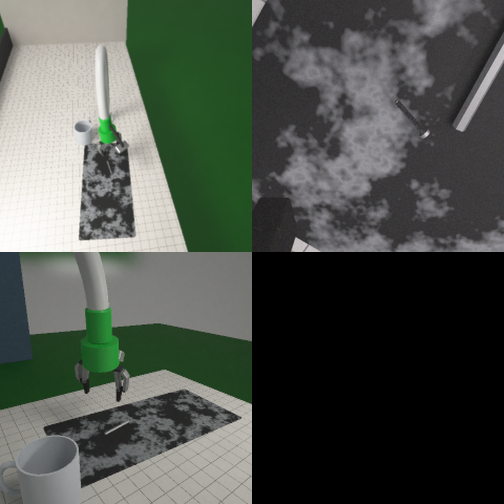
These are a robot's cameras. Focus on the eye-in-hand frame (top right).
Could you estimate how far the spot at column 274, row 30 is from the camera? Round it. Answer in a sentence.
From where the picture was taken, the spot at column 274, row 30 is about 17 cm away.
Which is farther out, the spot at column 255, row 170 or the spot at column 500, row 21? Answer in a sentence.
Of the spot at column 255, row 170 and the spot at column 500, row 21, the more remote from the camera is the spot at column 255, row 170.
What is the true 3D distance from the spot at column 479, row 99 to the bolt @ column 413, row 120? Round it. Answer in a sentence.
The direct distance between the spot at column 479, row 99 and the bolt @ column 413, row 120 works out to 3 cm.
Say the depth of the bolt @ column 413, row 120. Round it. Answer in a sentence.
Along the camera's viewing axis, the bolt @ column 413, row 120 is 18 cm out.
